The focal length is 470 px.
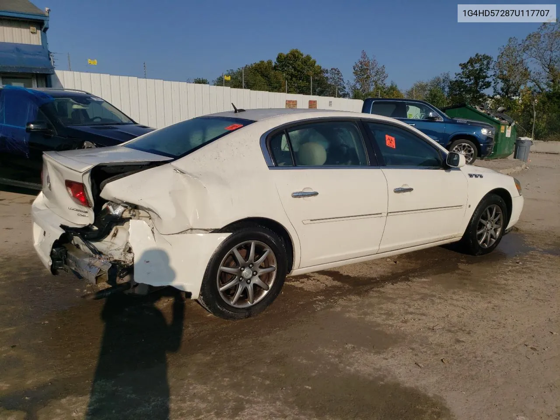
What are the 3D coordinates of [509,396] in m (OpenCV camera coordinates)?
(1.39, 1.13, 2.85)

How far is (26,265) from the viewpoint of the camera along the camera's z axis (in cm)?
488

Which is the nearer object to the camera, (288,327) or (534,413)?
(534,413)

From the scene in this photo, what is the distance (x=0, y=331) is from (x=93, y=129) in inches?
166

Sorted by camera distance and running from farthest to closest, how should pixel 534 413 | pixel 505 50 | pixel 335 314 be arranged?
pixel 505 50
pixel 335 314
pixel 534 413

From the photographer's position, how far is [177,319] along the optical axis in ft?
12.4

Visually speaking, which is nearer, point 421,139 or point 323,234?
point 323,234

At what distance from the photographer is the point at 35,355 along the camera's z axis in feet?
10.5

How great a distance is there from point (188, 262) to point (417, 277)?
2.68 m

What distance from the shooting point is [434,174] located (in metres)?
4.81

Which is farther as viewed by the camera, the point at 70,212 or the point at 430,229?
the point at 430,229

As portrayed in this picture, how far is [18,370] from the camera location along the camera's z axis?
3008mm

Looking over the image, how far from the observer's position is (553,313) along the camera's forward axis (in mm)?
4074

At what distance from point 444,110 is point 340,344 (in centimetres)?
1590

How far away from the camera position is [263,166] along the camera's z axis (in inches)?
146

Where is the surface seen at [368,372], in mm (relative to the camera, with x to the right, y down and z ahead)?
(579, 1063, 3076)

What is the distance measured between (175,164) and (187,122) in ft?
3.97

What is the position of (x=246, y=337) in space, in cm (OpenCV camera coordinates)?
(-25, 95, 351)

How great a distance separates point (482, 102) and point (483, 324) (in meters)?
35.6

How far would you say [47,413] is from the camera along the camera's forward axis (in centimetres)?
258

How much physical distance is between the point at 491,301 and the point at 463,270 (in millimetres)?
875

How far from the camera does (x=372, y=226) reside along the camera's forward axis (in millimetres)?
4312

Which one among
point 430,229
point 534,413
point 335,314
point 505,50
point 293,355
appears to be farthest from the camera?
point 505,50
